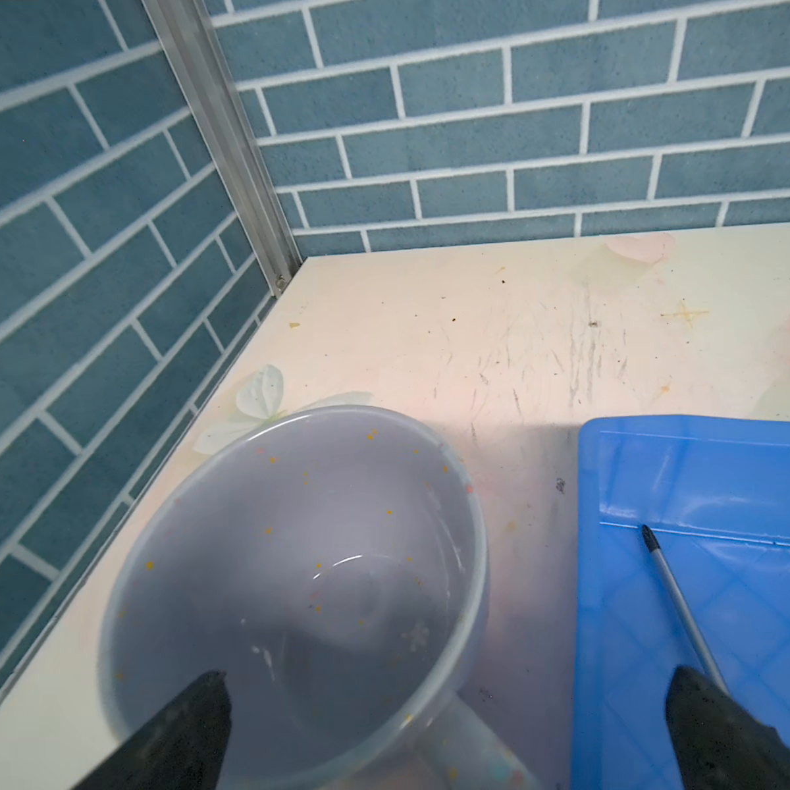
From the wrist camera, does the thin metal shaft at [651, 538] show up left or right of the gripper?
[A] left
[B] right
[B] right
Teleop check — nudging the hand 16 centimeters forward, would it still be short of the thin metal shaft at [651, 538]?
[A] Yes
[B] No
[B] No
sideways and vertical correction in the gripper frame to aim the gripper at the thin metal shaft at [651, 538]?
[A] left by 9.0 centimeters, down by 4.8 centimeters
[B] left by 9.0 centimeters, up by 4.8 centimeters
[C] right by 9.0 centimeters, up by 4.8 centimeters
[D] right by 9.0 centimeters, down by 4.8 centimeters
[D] right by 9.0 centimeters, down by 4.8 centimeters
